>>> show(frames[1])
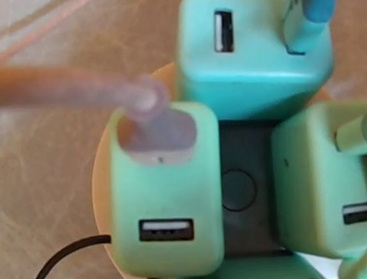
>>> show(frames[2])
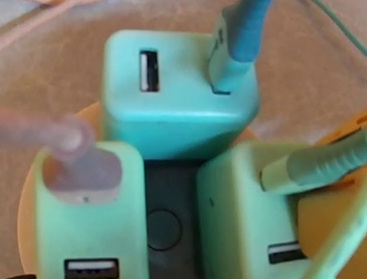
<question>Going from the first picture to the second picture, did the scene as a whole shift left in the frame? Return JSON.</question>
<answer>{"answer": "yes"}</answer>
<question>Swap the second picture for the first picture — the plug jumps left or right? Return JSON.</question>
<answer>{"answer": "right"}</answer>
